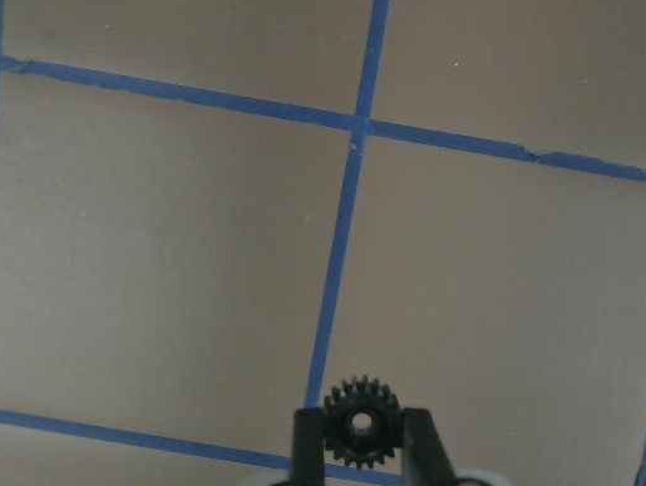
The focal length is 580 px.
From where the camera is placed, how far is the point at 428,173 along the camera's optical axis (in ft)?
1.24

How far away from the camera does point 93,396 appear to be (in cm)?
40.4

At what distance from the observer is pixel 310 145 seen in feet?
1.23

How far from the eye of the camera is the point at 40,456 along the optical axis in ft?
1.35

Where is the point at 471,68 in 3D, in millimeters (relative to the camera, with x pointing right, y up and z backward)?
(94, 110, -365)

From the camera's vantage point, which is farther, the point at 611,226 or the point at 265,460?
the point at 265,460

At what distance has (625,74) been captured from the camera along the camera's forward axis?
0.36 metres

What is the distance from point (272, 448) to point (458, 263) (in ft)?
0.60

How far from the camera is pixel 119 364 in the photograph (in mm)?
400

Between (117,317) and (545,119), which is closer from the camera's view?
(545,119)

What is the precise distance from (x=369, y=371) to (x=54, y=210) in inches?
9.31

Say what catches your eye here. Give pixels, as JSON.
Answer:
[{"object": "black gear", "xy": [355, 422]}]

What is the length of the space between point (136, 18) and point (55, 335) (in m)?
0.22

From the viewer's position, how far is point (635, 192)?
0.38 metres

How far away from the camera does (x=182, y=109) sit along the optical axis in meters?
0.37

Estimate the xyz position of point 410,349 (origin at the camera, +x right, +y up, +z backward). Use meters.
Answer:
(0.060, -0.073, -0.397)

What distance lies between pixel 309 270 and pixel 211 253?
0.07 metres

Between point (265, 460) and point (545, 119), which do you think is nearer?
point (545, 119)
